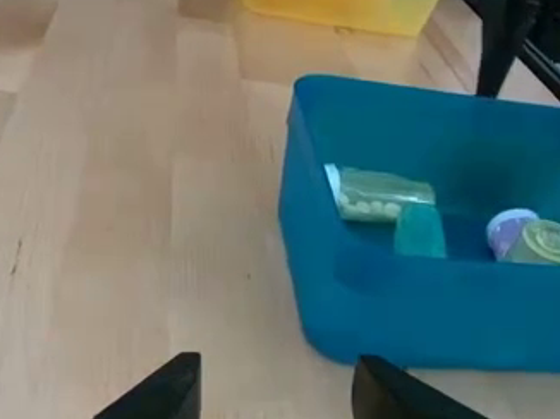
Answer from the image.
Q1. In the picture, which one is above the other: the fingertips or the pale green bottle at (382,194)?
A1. The pale green bottle at (382,194).

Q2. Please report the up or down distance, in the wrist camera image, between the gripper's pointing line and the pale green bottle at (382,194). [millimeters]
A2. Up by 2 millimeters.

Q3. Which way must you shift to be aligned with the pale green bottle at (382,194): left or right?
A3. Right.

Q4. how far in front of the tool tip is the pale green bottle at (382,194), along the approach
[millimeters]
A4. 186 millimeters.

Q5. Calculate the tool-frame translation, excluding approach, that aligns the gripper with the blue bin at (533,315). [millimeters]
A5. Right by 102 millimeters, then down by 25 millimeters.

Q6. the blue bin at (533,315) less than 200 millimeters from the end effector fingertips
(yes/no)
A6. Yes.

